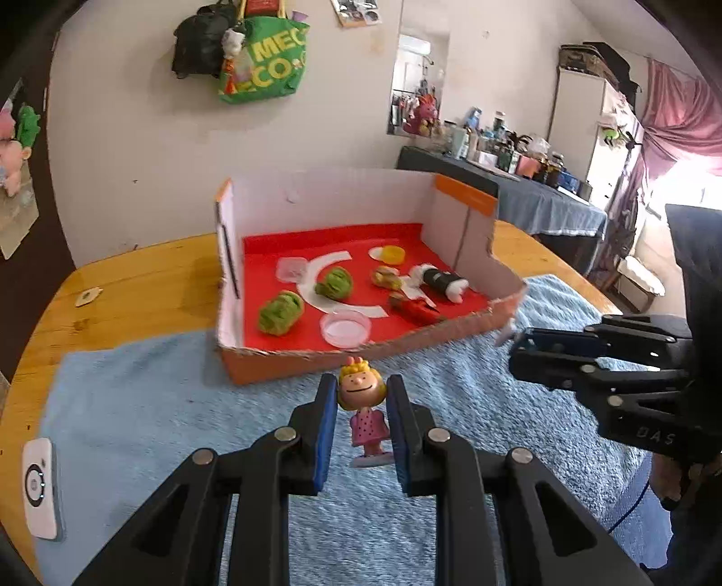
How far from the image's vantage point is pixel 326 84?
938 mm

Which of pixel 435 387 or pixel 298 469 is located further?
pixel 435 387

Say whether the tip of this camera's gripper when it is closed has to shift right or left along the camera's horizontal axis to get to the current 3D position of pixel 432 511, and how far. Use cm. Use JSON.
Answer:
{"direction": "right", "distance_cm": 4.6}

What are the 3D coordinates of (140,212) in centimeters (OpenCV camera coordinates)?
(-91.8, -39.9, 84.9)

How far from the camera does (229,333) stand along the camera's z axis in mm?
190

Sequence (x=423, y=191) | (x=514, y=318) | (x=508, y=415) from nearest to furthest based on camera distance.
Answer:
(x=508, y=415) < (x=514, y=318) < (x=423, y=191)

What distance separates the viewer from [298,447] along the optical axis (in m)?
0.08

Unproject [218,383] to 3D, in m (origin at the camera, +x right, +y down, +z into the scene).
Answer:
(-0.112, 0.061, 0.196)

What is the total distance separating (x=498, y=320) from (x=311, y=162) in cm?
118.3

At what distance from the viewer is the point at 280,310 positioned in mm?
235

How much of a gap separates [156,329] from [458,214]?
0.38 m

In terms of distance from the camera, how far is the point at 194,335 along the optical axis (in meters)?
0.23

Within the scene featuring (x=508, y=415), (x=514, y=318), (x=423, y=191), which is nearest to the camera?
(x=508, y=415)

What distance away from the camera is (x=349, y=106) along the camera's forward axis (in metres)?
1.05

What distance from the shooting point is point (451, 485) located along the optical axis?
0.184ft

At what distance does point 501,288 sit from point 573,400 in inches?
5.74

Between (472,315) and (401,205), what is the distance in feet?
0.71

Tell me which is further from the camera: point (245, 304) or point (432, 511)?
point (245, 304)

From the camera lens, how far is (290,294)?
24.6 centimetres

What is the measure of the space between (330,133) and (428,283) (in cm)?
113.7

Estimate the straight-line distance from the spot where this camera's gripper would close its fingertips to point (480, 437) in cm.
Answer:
11.8

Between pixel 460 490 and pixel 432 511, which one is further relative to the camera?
pixel 432 511

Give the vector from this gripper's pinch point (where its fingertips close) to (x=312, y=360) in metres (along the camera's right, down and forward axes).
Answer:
(-0.033, 0.003, 0.063)

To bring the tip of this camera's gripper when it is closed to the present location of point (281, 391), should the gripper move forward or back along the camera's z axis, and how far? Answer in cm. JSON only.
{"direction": "forward", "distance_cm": 6.6}

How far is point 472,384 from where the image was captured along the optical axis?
0.695 feet

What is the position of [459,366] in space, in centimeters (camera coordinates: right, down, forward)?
(8.6, 5.1, 22.5)

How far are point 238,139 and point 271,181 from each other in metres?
0.91
